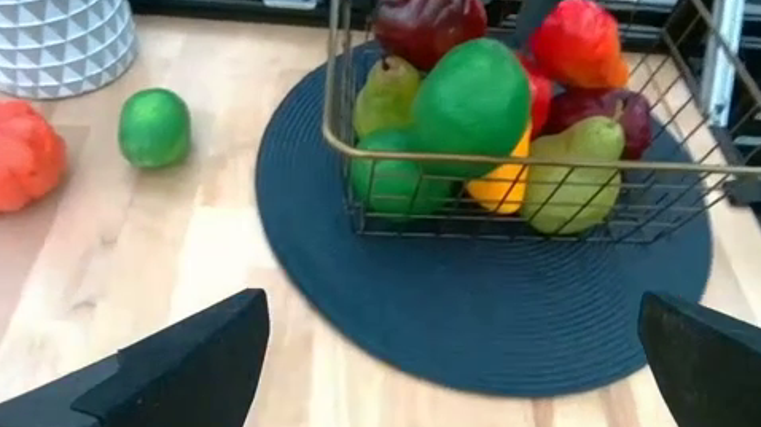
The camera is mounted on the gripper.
### Does the lime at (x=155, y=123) sit sideways between the red apple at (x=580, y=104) and the image's left edge?
[A] yes [B] no
[A] yes

### Viewed in portrait after an anticlockwise quarter-turn, does the lime lie toward the top or bottom?
[A] top [B] bottom
[B] bottom

### To separate the red apple from the gripper, is it good advice to move the red apple toward the camera image's left?
[A] no [B] yes
[A] no

